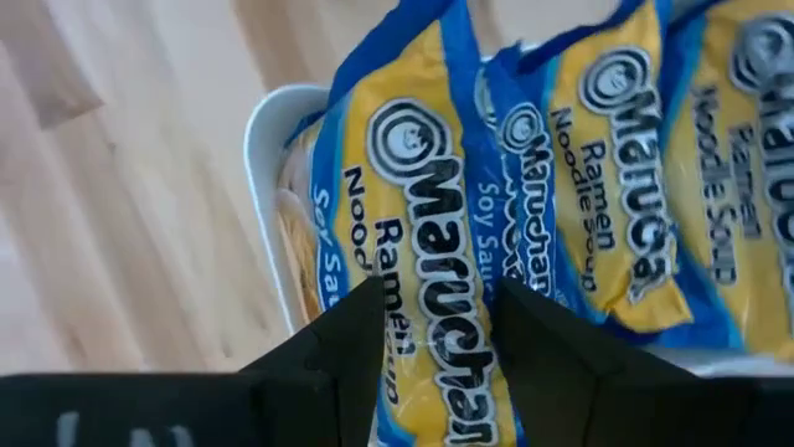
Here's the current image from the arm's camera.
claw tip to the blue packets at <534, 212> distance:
3.5 centimeters
